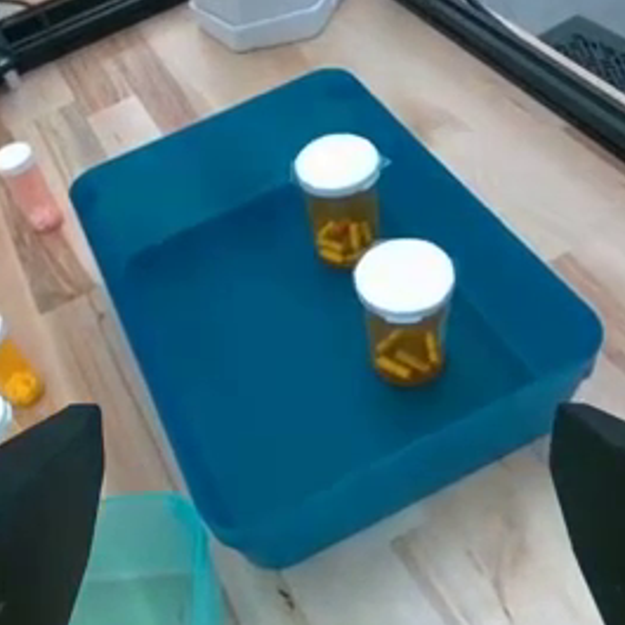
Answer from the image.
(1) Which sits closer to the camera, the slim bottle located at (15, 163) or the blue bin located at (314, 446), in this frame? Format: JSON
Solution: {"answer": "blue bin"}
